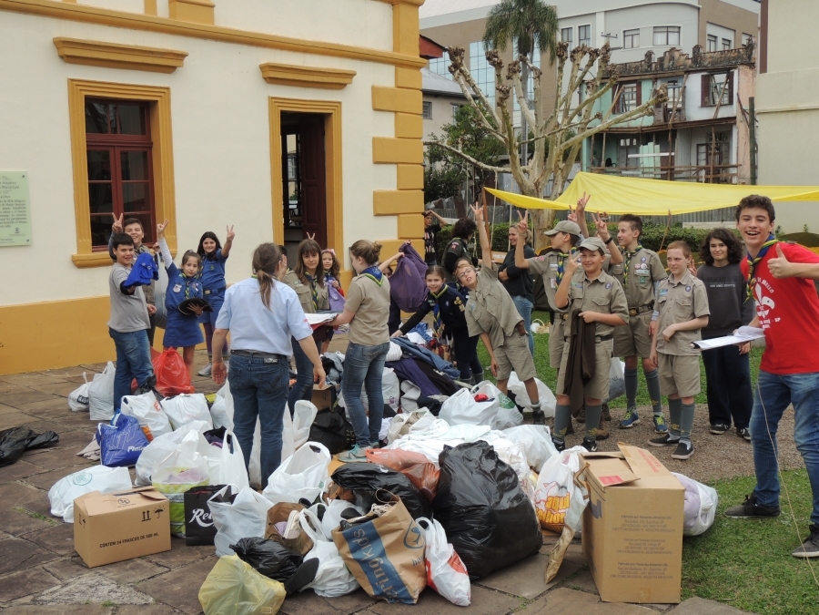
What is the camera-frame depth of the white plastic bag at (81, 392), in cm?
799.6
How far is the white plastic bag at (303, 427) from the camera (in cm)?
630.9
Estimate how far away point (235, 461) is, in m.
5.199
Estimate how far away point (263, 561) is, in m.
4.227
